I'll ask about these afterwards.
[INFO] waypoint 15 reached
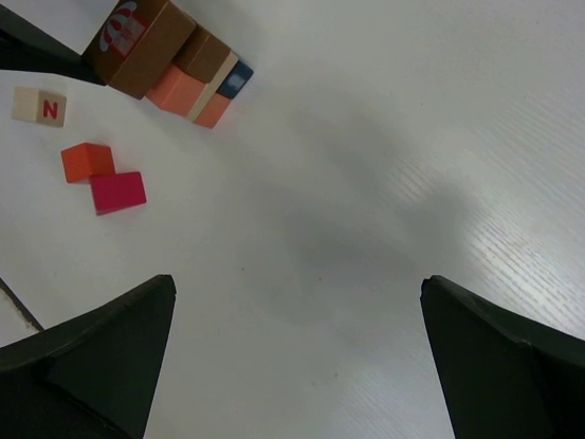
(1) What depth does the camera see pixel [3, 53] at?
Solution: Maybe 0.197 m.
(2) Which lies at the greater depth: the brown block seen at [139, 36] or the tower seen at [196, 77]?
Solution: The tower is the more distant one.
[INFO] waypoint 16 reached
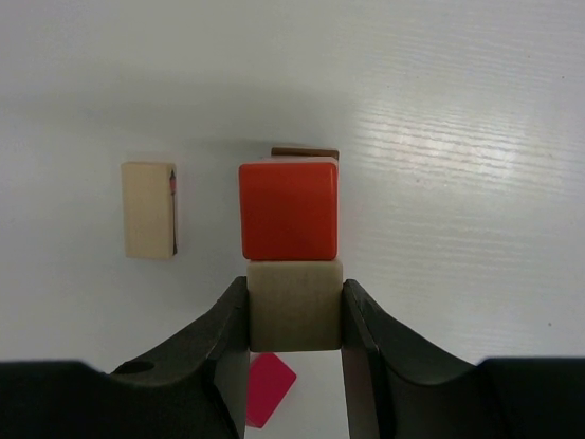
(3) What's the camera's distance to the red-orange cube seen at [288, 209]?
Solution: The red-orange cube seen at [288, 209] sits about 0.122 m away.
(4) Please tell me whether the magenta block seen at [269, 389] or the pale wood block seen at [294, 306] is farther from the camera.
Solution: The magenta block is the farther one.
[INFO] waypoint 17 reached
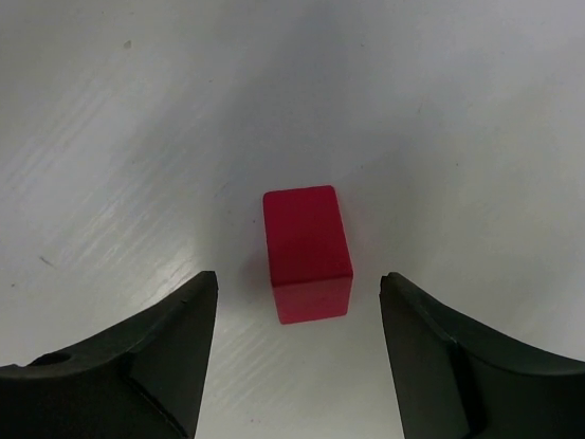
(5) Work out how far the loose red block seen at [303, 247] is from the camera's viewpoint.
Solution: 0.154 m or so.
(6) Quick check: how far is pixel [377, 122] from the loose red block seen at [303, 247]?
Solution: About 0.059 m, straight-line.
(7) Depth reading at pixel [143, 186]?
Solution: About 0.167 m.
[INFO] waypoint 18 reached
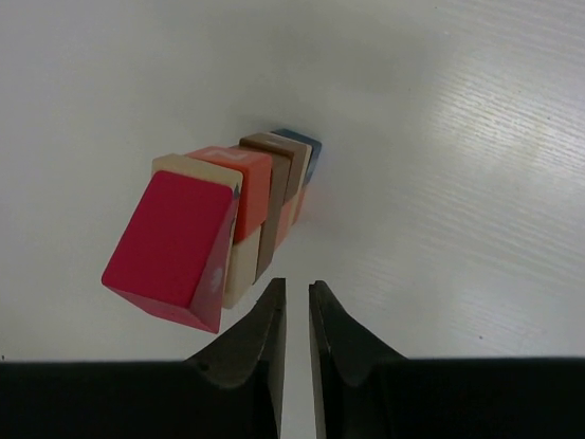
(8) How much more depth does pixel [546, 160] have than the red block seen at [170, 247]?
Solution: My estimate is 0.113 m.
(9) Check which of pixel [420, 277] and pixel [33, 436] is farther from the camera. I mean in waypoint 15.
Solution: Pixel [420, 277] is the more distant one.
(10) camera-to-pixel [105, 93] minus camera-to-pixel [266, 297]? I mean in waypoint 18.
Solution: 0.189 m more distance.
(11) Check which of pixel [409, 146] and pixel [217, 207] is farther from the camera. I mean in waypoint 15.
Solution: That's pixel [217, 207].
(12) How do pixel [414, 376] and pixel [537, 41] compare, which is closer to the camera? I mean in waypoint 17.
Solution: Pixel [414, 376] is nearer the lens.
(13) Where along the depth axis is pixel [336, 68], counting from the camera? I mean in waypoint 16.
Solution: Somewhere near 0.244 m.
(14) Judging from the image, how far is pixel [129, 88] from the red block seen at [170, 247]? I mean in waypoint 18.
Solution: Roughly 0.216 m.
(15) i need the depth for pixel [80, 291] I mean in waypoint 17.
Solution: Its depth is about 0.173 m.
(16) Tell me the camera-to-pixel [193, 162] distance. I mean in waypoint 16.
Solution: Maybe 0.263 m.
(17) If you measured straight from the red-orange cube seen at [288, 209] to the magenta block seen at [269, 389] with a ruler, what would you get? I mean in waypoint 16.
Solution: Around 0.189 m, point to point.
